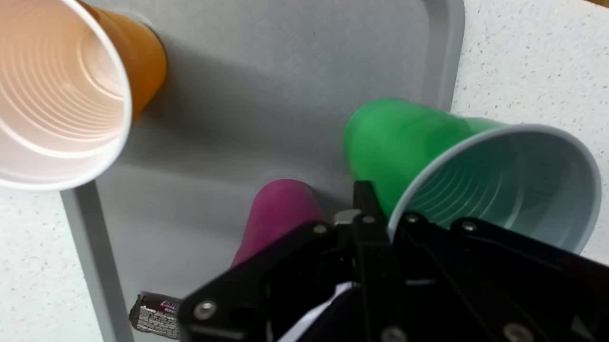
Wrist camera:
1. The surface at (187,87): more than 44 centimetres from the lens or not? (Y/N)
N
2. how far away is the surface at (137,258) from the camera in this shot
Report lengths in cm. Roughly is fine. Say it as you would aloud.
thirty-two centimetres
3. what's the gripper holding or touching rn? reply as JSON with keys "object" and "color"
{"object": "cup", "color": "green"}
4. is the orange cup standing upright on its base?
no, it's on its side
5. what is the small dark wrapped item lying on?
It's lying on the gray tray.
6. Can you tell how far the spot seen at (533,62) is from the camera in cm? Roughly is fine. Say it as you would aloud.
twenty-eight centimetres
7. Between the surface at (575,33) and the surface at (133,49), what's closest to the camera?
the surface at (133,49)
